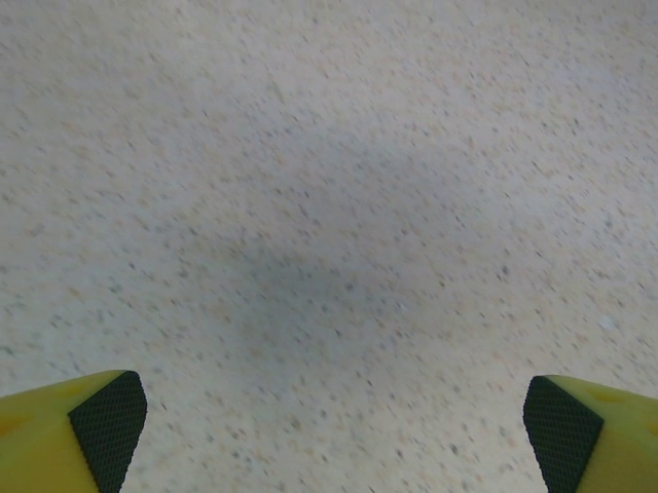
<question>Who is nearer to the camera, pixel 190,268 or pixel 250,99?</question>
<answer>pixel 190,268</answer>
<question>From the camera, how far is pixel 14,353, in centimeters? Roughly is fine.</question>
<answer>20</answer>
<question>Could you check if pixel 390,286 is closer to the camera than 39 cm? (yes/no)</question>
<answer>Yes.</answer>
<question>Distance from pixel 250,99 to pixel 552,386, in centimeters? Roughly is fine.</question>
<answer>25</answer>
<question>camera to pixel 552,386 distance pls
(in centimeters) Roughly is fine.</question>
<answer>8</answer>
